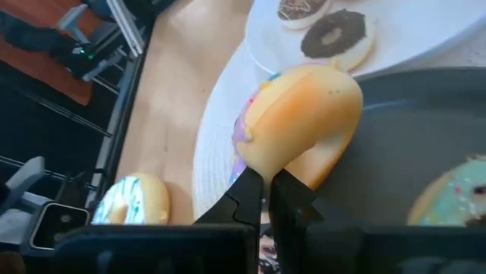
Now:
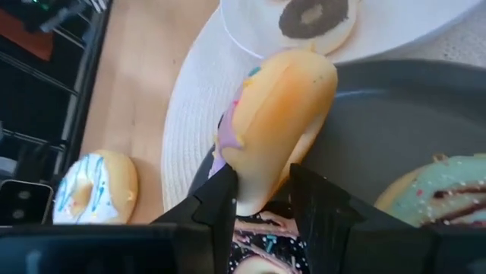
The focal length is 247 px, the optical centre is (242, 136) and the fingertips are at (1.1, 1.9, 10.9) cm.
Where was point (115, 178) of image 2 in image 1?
[149, 198]
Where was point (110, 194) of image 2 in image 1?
[144, 213]
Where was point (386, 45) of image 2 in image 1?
[406, 55]
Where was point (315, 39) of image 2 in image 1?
[335, 57]
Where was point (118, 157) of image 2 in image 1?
[152, 179]
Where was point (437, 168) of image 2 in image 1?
[474, 165]
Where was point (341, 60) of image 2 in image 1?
[361, 73]
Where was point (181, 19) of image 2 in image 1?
[209, 59]
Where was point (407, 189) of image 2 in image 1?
[444, 188]
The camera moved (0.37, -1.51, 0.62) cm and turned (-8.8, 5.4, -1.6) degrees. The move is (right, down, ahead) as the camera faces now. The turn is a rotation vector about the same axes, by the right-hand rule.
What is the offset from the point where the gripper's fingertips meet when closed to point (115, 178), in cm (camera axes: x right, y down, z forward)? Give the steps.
In image 1: (149, 198)
Lens distortion: small
With the camera's turn undone = (149, 198) rotated by (8.8, -5.4, 1.6) degrees = (123, 158)
Disparity in y = 158 - 178 = -20 px
Pixels from centre = 158 - 136 = 22 px
Depth = (focal length * move down - pixels from centre * move ahead) / disparity = (247 * (-1.51) - 22 * 0.62) / (-20) = (-372.97 - 13.64) / (-20) = -386.61 / (-20) = 19.3 cm
Right of the camera = (x - centre x) * depth / focal length = (115 - 242) * 19.3 / 247 = -9.9 cm
Down from the camera = (y - centre y) * depth / focal length = (178 - 136) * 19.3 / 247 = 3.3 cm
From the fingertips = (right, down, depth) - fingertips = (-9.9, 3.3, 19.3) - (1.1, 1.9, 10.9) = (-11.0, 1.4, 8.4) cm
Between the fingers? no
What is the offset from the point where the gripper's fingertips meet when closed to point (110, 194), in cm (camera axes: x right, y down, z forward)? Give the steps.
In image 1: (144, 213)
Lens distortion: small
With the camera's turn undone = (144, 213) rotated by (8.8, -5.4, 1.6) degrees = (118, 172)
Disparity in y = 172 - 194 = -22 px
Pixels from centre = 172 - 136 = 36 px
Depth = (focal length * move down - pixels from centre * move ahead) / disparity = (247 * (-1.51) - 36 * 0.62) / (-22) = (-372.97 - 22.32) / (-22) = -395.29 / (-22) = 18.0 cm
Right of the camera = (x - centre x) * depth / focal length = (110 - 242) * 18.0 / 247 = -9.6 cm
Down from the camera = (y - centre y) * depth / focal length = (194 - 136) * 18.0 / 247 = 4.2 cm
From the fingertips = (right, down, depth) - fingertips = (-9.6, 4.2, 18.0) - (1.1, 1.9, 10.9) = (-10.7, 2.3, 7.1) cm
Between the fingers? no
